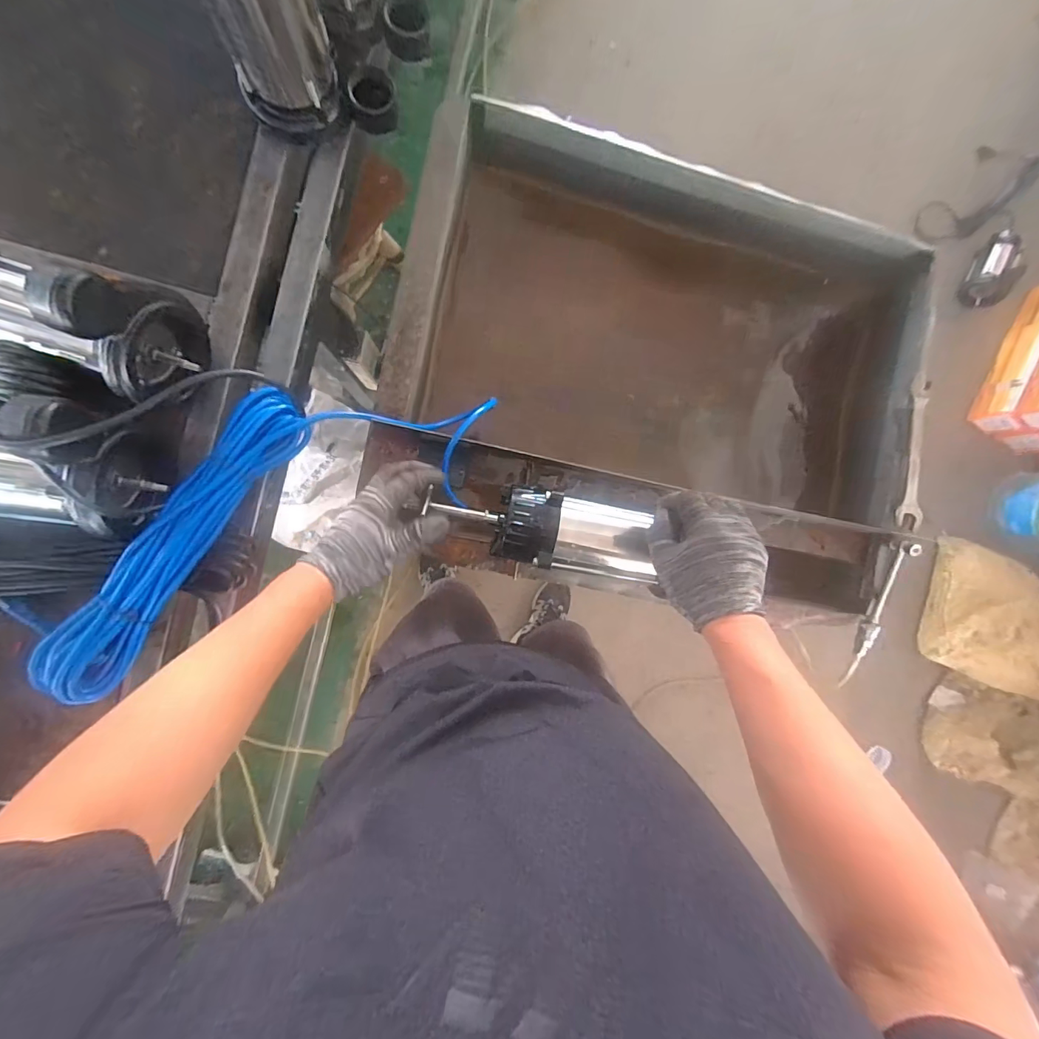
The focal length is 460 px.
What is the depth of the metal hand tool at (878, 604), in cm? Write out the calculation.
Opposite edges: (913, 542), (838, 687)
Physical size parallel to the image plane ≈ 23.2 cm
Size in the image = √((913 - 838)² + (687 - 542)²) = 163 px
Depth = focal length × physical size / size in the image = 460 × 23.2 / 163 = 65.5 cm
